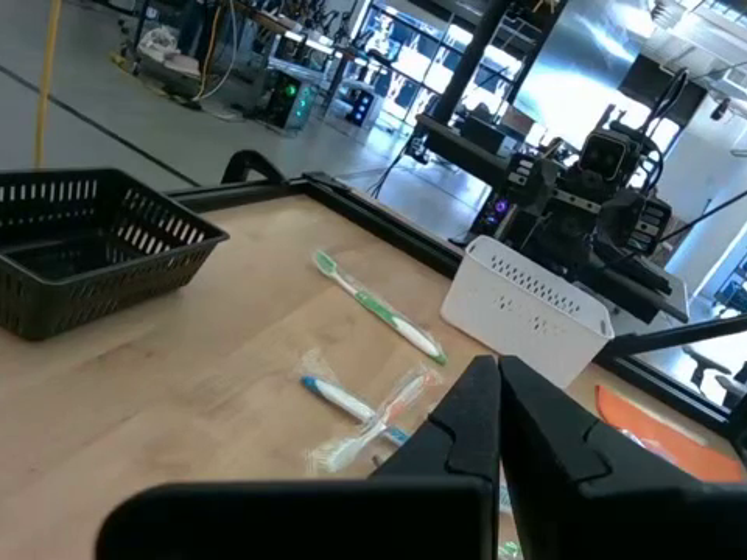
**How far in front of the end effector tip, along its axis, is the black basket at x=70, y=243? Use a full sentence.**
Only counting the approach direction, the black basket is forward of the fingertip plane by 260 millimeters.

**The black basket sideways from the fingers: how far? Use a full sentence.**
Lining my fingers up with the black basket takes a sideways move of 289 millimeters to the left.

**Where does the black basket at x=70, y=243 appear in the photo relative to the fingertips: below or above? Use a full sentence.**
The black basket at x=70, y=243 appears above the fingertips in the photo.

